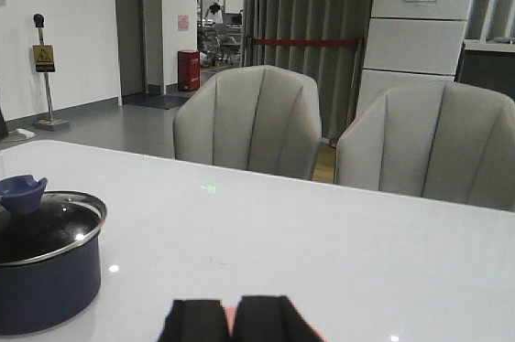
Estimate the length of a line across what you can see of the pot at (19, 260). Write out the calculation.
Actual span ≈ 16.9 cm
Edge pixels: (10, 333), (23, 176)
Span in the image = sqrt((23 - 10)^2 + (333 - 176)^2) = 158 px
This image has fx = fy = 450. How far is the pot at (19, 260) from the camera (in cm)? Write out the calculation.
Distance = focal length * actual span / span in the image = 450 * 16.9 / 158 = 48.1 cm
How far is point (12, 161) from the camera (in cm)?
100.0
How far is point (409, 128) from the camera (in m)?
1.26
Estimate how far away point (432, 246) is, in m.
0.69
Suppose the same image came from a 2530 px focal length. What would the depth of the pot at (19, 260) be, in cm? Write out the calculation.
Distance = focal length * actual span / span in the image = 2530 * 16.9 / 158 = 270.6 cm
